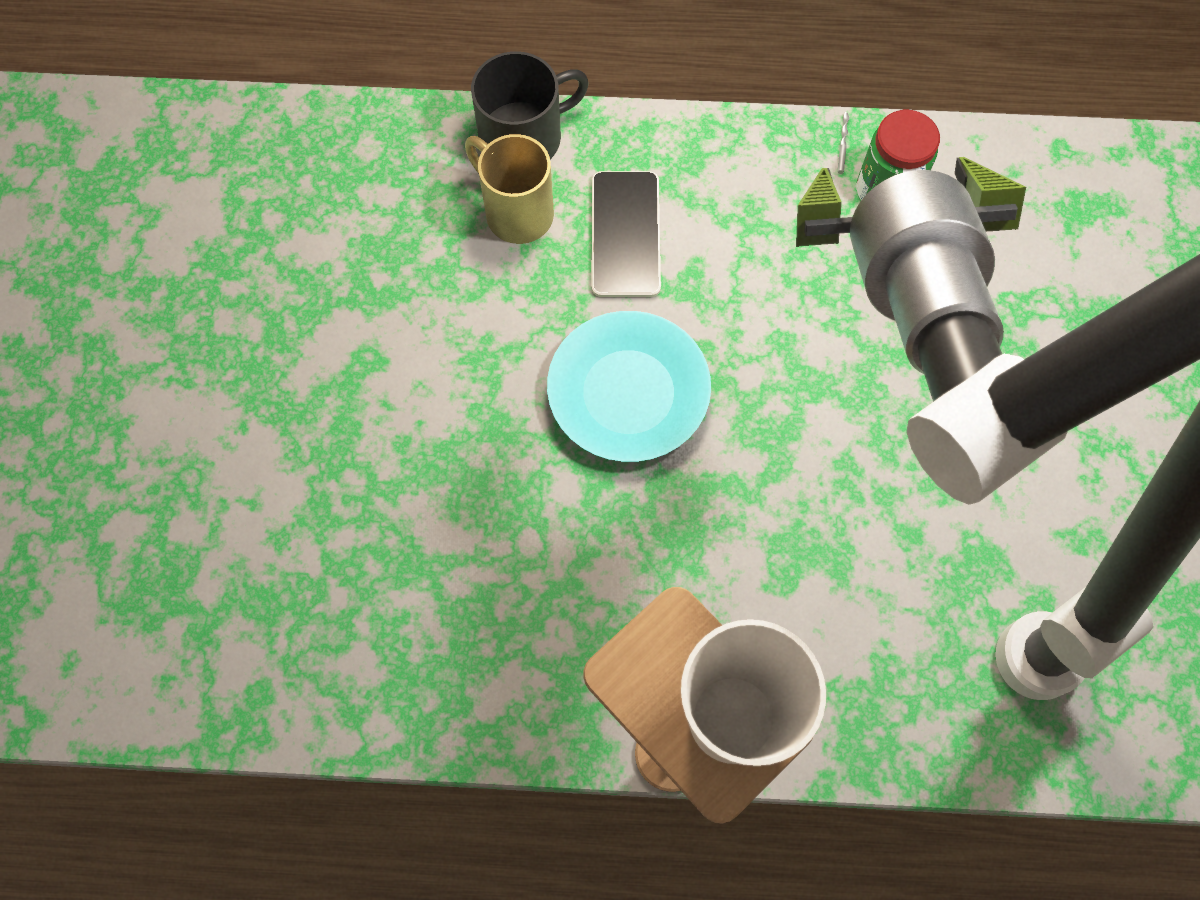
From the lens, the surface at (1163, 565) is about 79.8 centimetres away.
Measured from the camera, the cup at pixel (752, 693) is 76.6 centimetres away.
By my estimate, the mug at pixel (514, 174) is 123.2 centimetres from the camera.
